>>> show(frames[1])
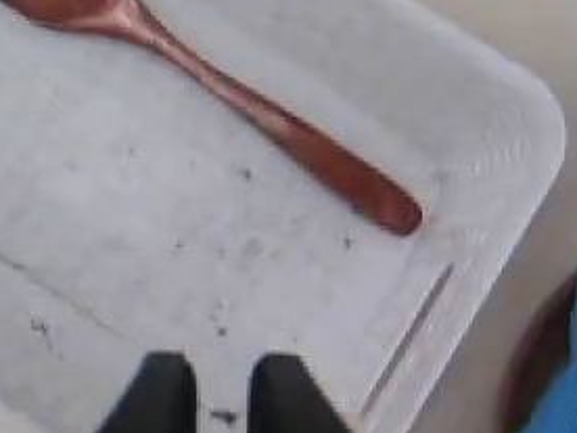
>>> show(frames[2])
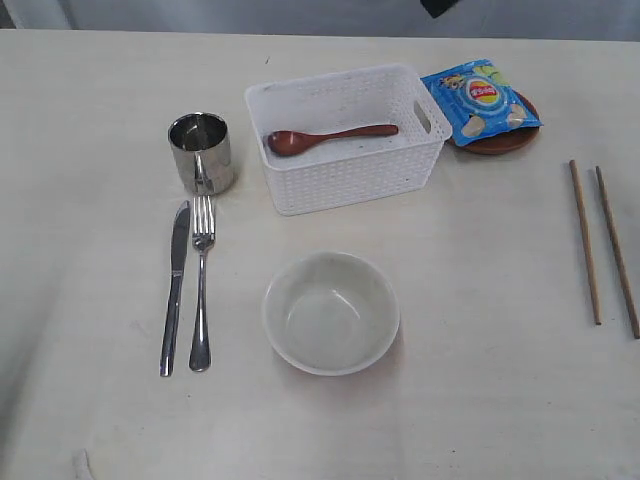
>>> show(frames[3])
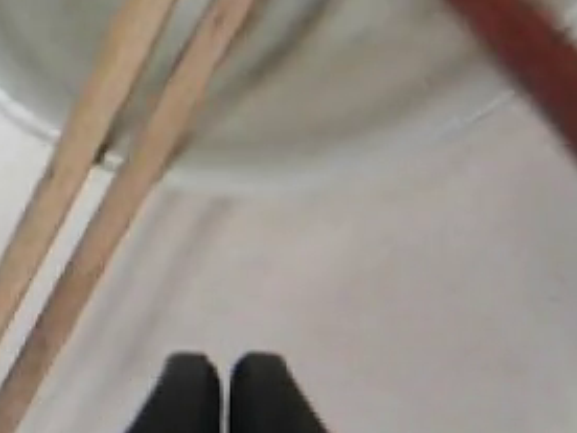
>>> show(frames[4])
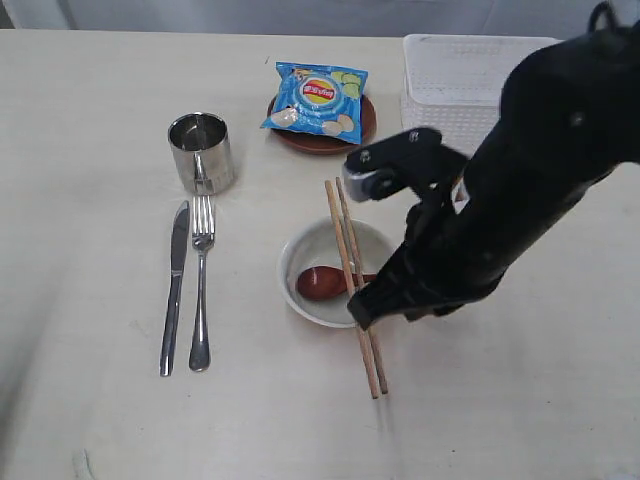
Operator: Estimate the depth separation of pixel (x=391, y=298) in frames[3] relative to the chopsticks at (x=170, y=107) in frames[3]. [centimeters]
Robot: 5.3 centimetres
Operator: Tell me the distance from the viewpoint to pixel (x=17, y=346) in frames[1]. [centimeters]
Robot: 34.7 centimetres
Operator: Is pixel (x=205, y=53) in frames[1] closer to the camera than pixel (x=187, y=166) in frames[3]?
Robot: No
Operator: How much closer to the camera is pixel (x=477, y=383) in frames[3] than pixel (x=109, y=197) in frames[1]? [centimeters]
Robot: 13.1 centimetres
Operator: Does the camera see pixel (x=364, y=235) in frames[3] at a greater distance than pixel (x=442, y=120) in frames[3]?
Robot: Yes
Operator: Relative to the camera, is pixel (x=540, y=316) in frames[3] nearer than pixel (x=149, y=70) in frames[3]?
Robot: No
